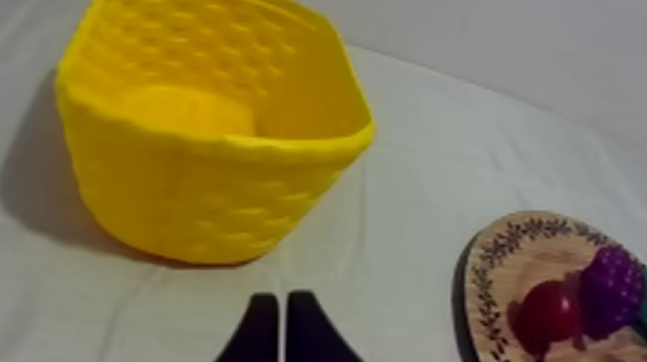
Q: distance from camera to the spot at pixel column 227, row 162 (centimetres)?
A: It's 28.0 centimetres away.
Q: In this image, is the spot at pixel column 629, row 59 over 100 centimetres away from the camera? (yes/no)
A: no
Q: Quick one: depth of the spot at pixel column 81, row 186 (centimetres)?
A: Maybe 32.0 centimetres.
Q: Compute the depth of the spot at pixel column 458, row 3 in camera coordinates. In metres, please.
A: About 0.672 metres.
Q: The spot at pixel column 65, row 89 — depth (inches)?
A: It's roughly 10.7 inches from the lens.
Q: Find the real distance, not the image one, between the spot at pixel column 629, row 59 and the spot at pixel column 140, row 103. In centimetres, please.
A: Just about 70.3 centimetres.
